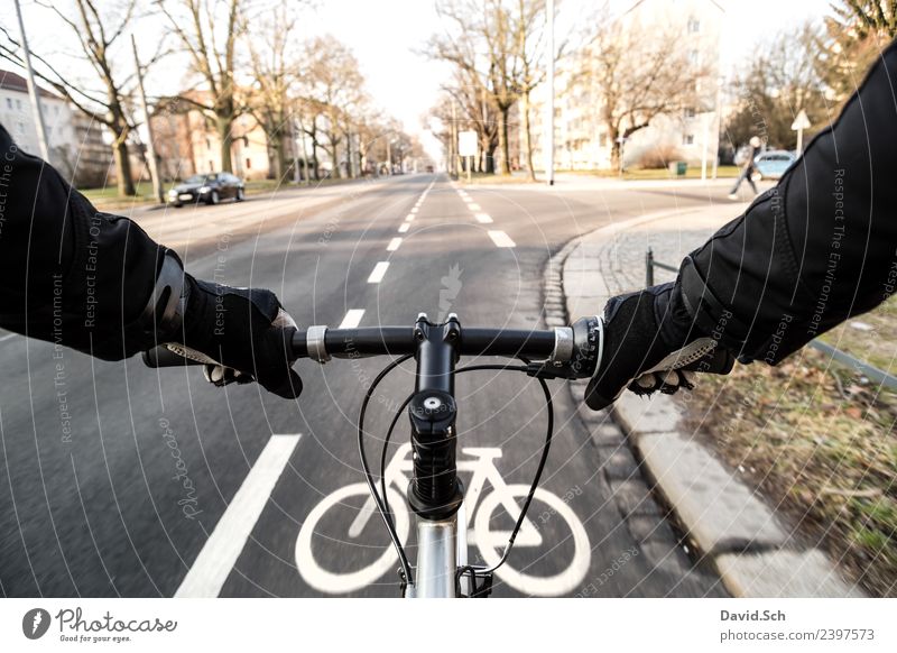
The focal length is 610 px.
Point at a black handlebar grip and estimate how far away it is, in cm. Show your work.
Location: (165, 358)
Endpoints: (144, 355), (201, 362)
Span in the image = sqrt((201 - 144)^2 + (362 - 355)^2) = 57 px
Real span ≈ 5.6 cm
Distance from the camera = focal length * real span / span in the image = 610 * 5.6 / 57 = 59.9 cm
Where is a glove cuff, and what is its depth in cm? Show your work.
Location: (166, 302)
Endpoints: (158, 341), (175, 255)
Span in the image = sqrt((175 - 158)^2 + (341 - 255)^2) = 88 px
Real span ≈ 7.8 cm
Distance from the camera = focal length * real span / span in the image = 610 * 7.8 / 88 = 54.1 cm
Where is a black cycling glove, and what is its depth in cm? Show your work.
Location: (652, 347)
Endpoints: (589, 382), (706, 334)
Span in the image = sqrt((706 - 589)^2 + (382 - 334)^2) = 126 px
Real span ≈ 11.7 cm
Distance from the camera = focal length * real span / span in the image = 610 * 11.7 / 126 = 56.6 cm
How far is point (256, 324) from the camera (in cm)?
59.7
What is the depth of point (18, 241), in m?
0.428
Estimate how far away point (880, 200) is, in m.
0.392
